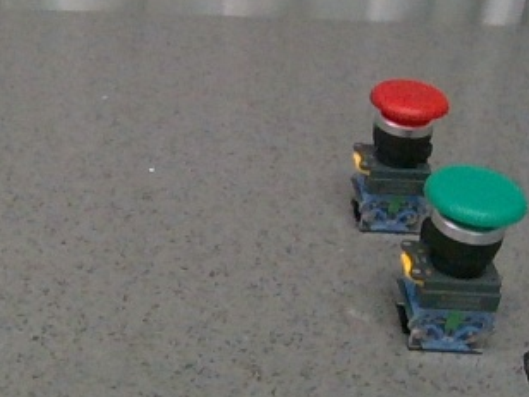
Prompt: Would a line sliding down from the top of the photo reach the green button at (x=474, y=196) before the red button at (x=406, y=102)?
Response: No

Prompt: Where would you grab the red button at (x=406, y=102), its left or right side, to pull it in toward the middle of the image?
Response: Left

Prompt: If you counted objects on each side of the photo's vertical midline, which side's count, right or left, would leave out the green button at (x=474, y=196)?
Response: Left

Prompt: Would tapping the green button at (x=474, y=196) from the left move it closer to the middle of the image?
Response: No

